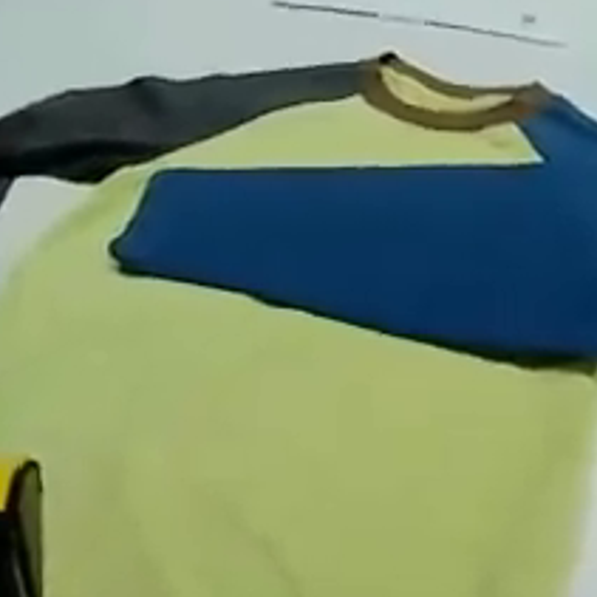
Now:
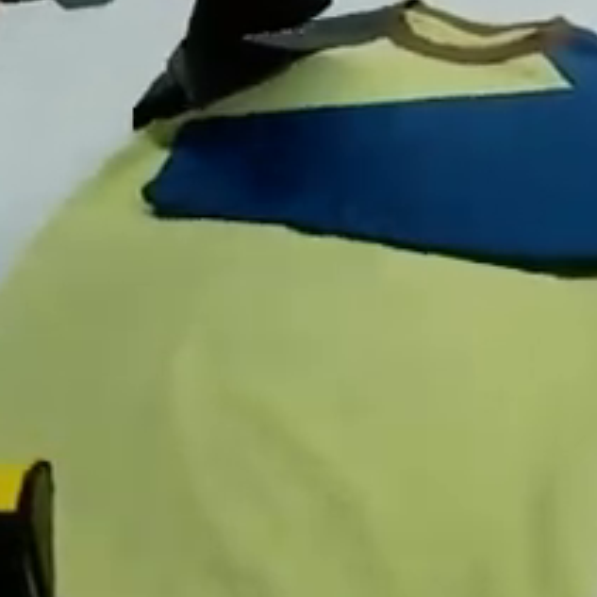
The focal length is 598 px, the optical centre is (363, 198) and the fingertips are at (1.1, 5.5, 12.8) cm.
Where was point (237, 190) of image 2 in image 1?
[203, 251]
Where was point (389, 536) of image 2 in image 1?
out of view
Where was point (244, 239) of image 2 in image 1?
[205, 304]
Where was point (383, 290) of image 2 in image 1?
[340, 369]
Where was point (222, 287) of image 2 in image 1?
[180, 353]
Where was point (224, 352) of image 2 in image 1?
[180, 422]
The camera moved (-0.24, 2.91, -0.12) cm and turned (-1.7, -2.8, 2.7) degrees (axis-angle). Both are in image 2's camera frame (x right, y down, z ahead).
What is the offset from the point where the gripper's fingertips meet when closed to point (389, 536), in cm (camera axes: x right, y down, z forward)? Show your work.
In image 1: out of view, so can't triangulate
Depth ~ 18.9 cm
Right of the camera ~ 0.9 cm
Down from the camera ~ 12.0 cm
From the fingertips = (right, down, depth) - fingertips = (0.9, 12.0, 18.9) - (1.1, 5.5, 12.8) = (-0.2, 6.5, 6.1) cm
Is that point where the fingertips would close? no
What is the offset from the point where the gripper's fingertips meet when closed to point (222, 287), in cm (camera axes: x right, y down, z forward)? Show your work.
In image 1: (180, 353)
Lens distortion: too large to triangulate
Depth ~ 29.0 cm
Right of the camera ~ -7.1 cm
Down from the camera ~ 4.4 cm
From the fingertips = (right, down, depth) - fingertips = (-7.1, 4.4, 29.0) - (1.1, 5.5, 12.8) = (-8.2, -1.1, 16.2) cm
Is that point where the fingertips would close? no
